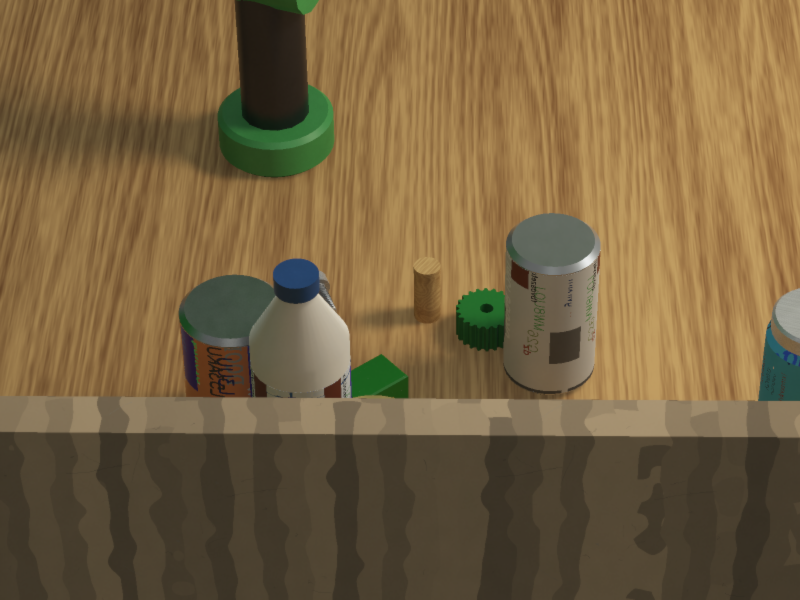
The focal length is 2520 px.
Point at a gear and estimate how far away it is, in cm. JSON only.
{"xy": [481, 319], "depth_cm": 183.8}
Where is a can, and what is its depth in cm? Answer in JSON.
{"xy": [551, 303], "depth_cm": 174.6}
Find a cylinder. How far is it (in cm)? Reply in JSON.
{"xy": [427, 290], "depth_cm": 184.7}
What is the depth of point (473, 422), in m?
0.967
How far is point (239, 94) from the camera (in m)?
2.025
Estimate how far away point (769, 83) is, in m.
2.087
